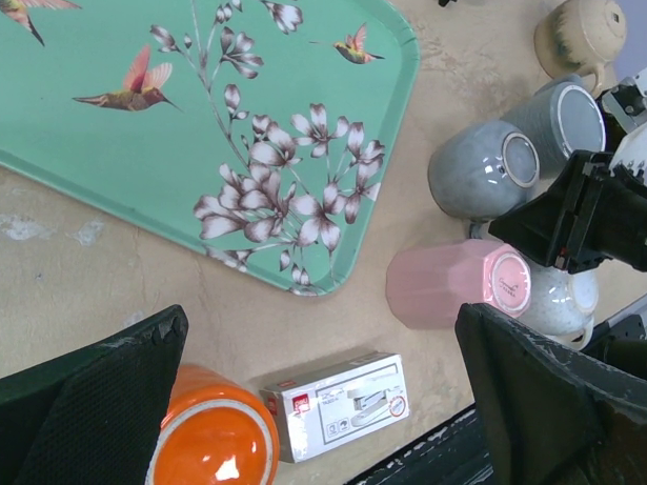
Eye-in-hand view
Relative to the orange mug, does the gripper go away from or toward it when sliding slightly right in the camera's view?
away from
Mirror this picture across its vertical midline: is the orange mug now left or right of centre?
right
